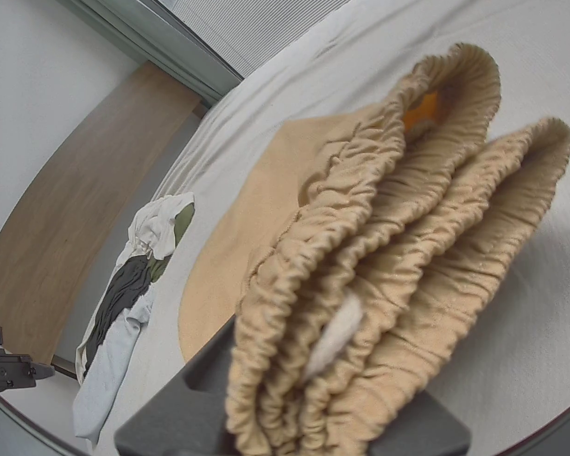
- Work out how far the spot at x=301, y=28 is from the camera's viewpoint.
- 32.3 in.
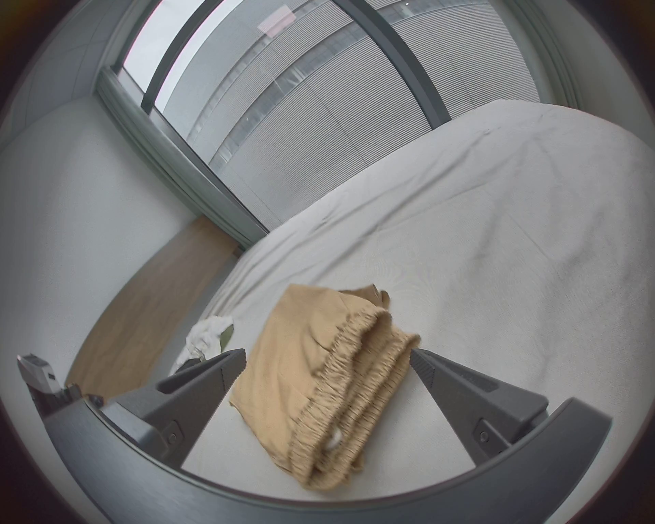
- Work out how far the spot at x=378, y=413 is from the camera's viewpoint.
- 4.5 in.
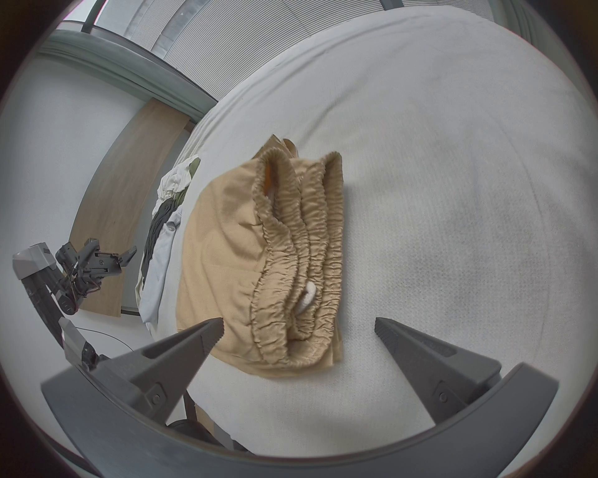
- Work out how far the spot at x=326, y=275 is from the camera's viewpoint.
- 4.3 in.
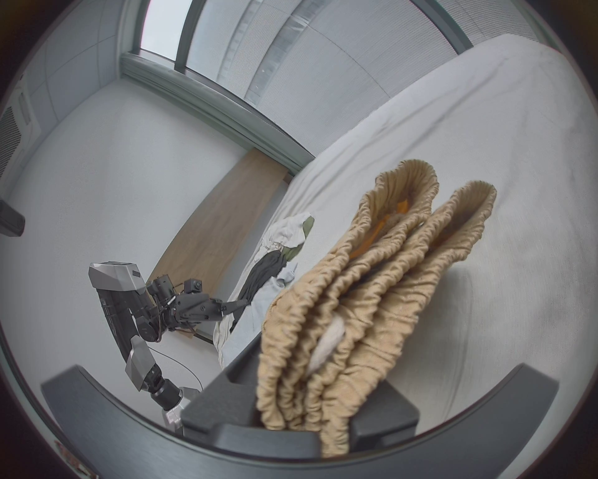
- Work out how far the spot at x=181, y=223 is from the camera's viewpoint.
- 36.8 in.
